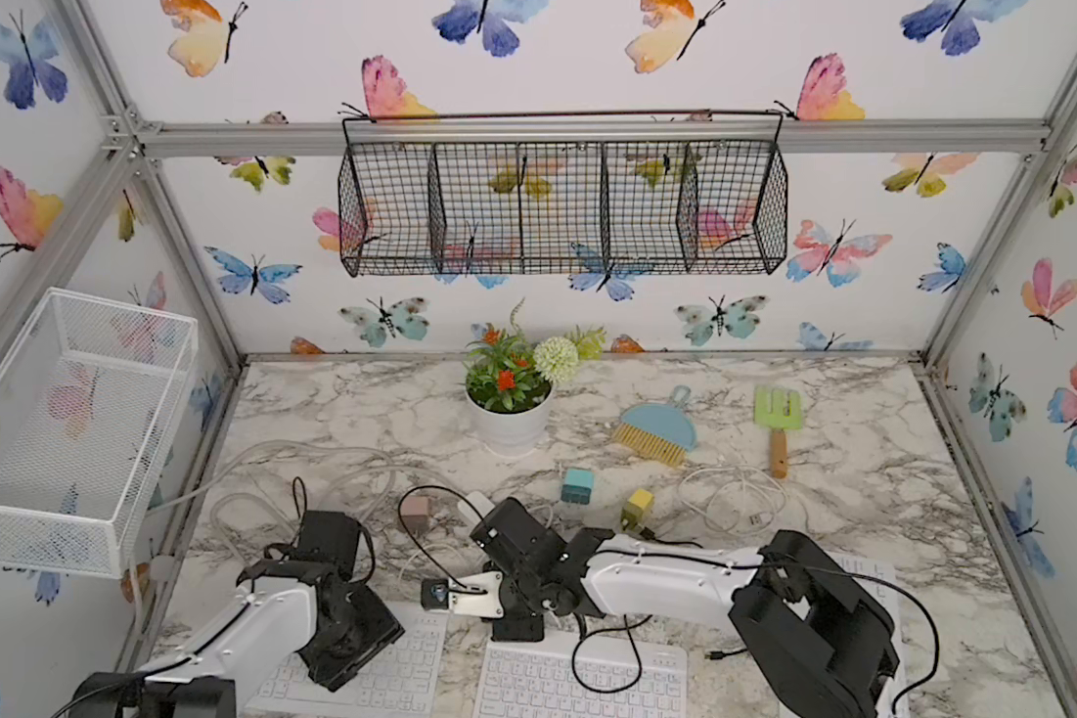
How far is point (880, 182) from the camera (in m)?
1.029
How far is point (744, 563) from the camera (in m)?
0.578
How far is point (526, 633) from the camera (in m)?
0.853
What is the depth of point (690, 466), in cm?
109.4
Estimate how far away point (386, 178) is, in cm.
97.9
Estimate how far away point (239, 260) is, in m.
1.128
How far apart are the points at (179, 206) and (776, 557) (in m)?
0.949
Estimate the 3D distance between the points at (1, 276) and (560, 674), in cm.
75.3
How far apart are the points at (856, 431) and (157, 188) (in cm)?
107.0
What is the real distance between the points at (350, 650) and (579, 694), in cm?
27.5
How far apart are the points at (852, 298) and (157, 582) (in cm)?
111.5
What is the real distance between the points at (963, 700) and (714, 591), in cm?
51.4
